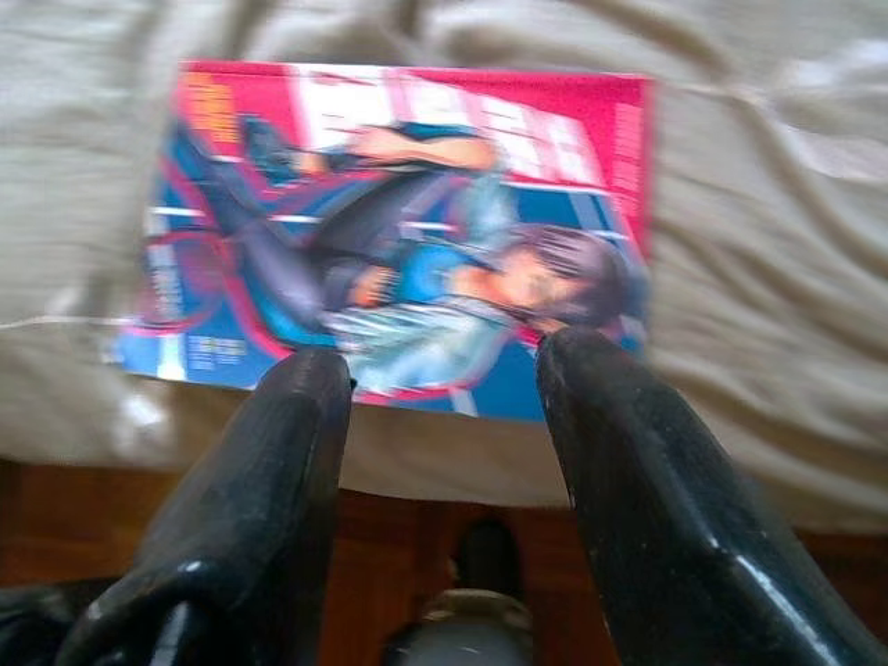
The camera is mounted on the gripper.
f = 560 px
Figure out the length of the comic book near [414, 221]. Measure in mm. Spell it out.
Two hundred nineteen millimetres
Would you mind estimating how wide the comic book near [414, 221] is? Measure in mm. Spell it out.
One hundred forty-eight millimetres
